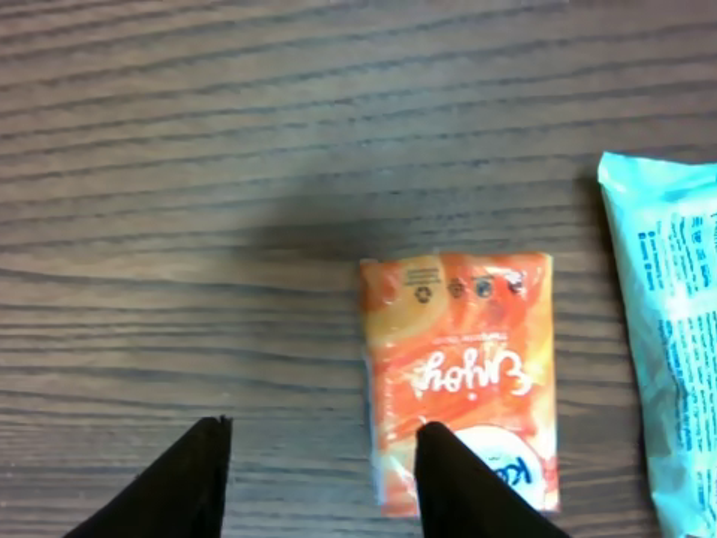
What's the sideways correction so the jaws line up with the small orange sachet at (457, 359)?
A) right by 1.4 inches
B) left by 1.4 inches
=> A)
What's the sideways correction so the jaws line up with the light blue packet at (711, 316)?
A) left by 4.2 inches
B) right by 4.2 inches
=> B)
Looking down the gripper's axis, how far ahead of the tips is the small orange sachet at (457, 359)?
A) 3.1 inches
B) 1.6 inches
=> B)
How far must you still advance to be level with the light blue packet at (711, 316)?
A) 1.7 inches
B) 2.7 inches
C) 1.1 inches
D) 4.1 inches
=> A)
